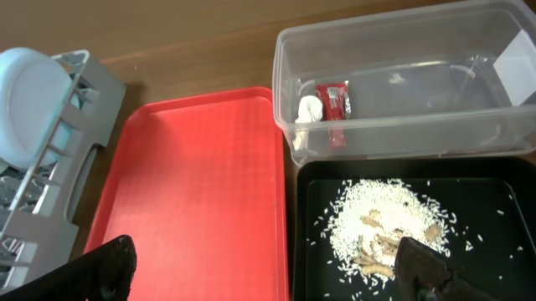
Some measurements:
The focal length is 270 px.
lateral correction for the black tray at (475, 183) = Right.
fingertip approach offset of the black tray = 0.220 m.
